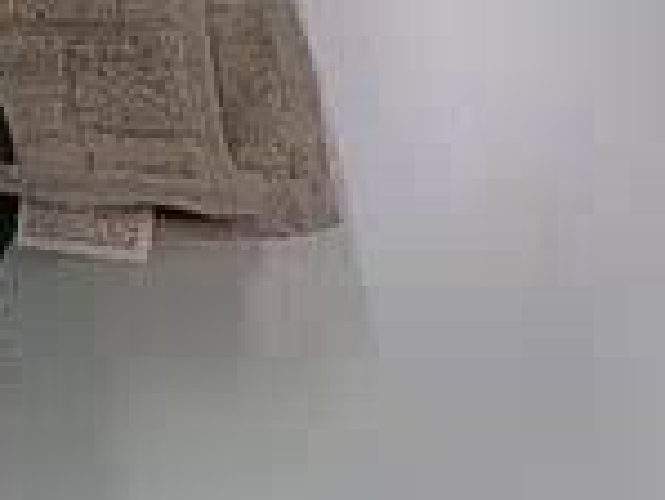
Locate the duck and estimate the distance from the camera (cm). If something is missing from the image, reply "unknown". unknown
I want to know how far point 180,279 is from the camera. 22.6 cm
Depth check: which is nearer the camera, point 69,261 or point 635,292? Point 69,261
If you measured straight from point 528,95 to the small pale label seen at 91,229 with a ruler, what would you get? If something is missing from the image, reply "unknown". 14.1 cm
